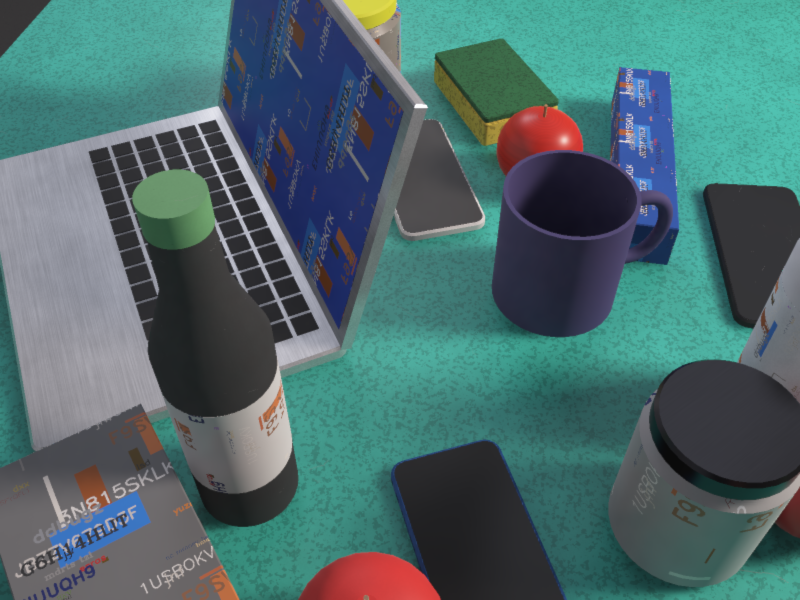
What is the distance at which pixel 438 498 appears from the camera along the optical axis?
48.8cm

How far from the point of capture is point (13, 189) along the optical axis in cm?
66.8

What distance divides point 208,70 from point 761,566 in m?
0.638

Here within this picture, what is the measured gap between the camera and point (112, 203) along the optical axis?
0.657 m

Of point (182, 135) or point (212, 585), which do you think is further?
point (182, 135)

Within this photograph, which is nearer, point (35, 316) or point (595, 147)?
point (35, 316)

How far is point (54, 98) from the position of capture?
0.773 metres

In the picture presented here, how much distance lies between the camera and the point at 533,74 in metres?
0.743

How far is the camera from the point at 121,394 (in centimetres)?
53.3

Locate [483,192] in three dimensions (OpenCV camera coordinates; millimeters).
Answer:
(69, -89, 683)

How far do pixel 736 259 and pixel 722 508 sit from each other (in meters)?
0.281

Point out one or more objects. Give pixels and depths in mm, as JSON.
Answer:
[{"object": "mug", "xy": [563, 267], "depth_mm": 528}, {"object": "laptop", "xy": [275, 196], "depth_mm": 638}]

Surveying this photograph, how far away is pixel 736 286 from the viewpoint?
601 mm

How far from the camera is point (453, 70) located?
29.44 inches

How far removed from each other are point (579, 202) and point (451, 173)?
13.0 centimetres

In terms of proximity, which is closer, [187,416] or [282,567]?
[187,416]

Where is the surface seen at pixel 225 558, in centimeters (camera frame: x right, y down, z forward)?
(-10.0, 14.8, 47.2)

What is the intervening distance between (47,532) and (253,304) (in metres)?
0.162
